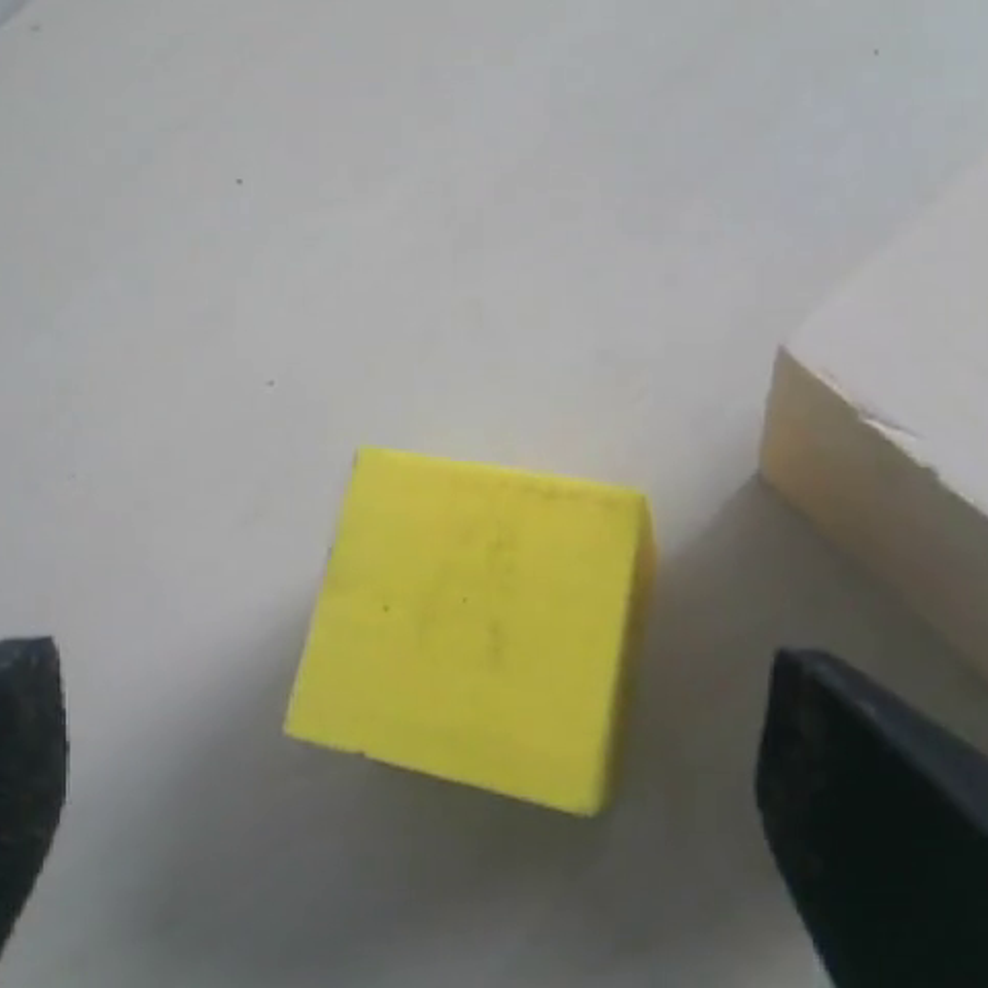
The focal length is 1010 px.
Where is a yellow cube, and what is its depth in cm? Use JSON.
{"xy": [474, 637], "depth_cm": 18.9}
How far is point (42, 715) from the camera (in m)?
0.112
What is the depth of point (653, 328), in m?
0.263
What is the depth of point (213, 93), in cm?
32.4
